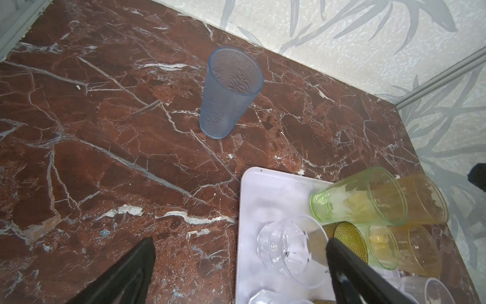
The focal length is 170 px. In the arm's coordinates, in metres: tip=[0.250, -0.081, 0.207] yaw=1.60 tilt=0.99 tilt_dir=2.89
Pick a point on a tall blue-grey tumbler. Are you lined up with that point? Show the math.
Tall blue-grey tumbler: at (233, 82)
Where the gripper would land if lowered vertically: (190, 244)
Gap right in the picture ~ 0.031 m
Gap up in the picture ~ 0.240 m
Picture right, in the arm's axes = (cos(yaw), sin(yaw)) = (cos(1.60), sin(1.60)) = (-0.029, 1.000)
Picture up, in the arm's axes = (-sin(yaw), cos(yaw)) = (-1.000, -0.029)
Move = gap right * picture right + gap up * picture up = 0.031 * (-0.029, 1.000) + 0.240 * (-1.000, -0.029) = (-0.241, 0.024) m
New position = tip + move = (0.250, -0.081) + (-0.241, 0.024) = (0.009, -0.057) m
Length of the move = sqrt((-0.241)**2 + 0.024**2) = 0.242 m
Lined up (within 0.02 m)? 0.242 >= 0.02, so no
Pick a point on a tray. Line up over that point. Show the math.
Tray: at (276, 193)
Where the gripper would land if lowered vertically: (190, 244)
Gap right in the picture ~ 0.157 m
Gap up in the picture ~ 0.085 m
Picture right, in the arm's axes = (cos(yaw), sin(yaw)) = (cos(1.60), sin(1.60)) = (-0.029, 1.000)
Picture up, in the arm's axes = (-sin(yaw), cos(yaw)) = (-1.000, -0.029)
Move = gap right * picture right + gap up * picture up = 0.157 * (-0.029, 1.000) + 0.085 * (-1.000, -0.029) = (-0.090, 0.155) m
New position = tip + move = (0.250, -0.081) + (-0.090, 0.155) = (0.160, 0.074) m
Length of the move = sqrt((-0.090)**2 + 0.155**2) = 0.179 m
Lined up already (within 0.02 m)? 0.179 >= 0.02, so no
